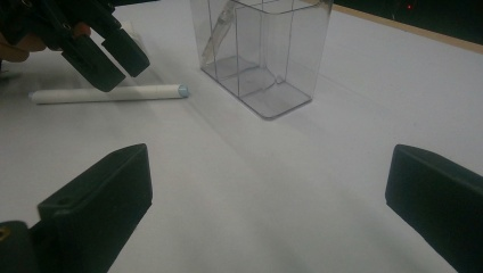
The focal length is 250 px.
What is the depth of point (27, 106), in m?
0.233
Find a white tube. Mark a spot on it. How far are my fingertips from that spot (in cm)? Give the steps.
Where the fingertips would meet: at (260, 150), depth ~ 11.2 cm
White tube: at (149, 92), depth ~ 23.3 cm
Ahead = object depth - fingertip depth = 23.3 - 11.2 = 12.1 cm
Right of the fingertips ~ -9.5 cm
Down from the fingertips ~ -4.8 cm
Total distance = sqrt(ahead**2 + right**2 + down**2) = sqrt(12.1**2 + (-9.5)**2 + (-4.8)**2) = 16.1 cm
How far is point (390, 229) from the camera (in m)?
0.140
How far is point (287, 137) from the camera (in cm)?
19.9
